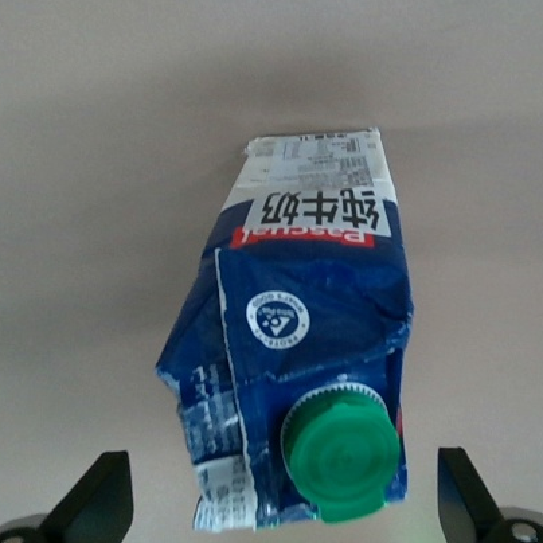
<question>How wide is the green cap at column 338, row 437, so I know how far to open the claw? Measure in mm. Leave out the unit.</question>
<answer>30</answer>
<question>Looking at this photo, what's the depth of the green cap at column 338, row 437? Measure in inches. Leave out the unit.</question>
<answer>5.2</answer>
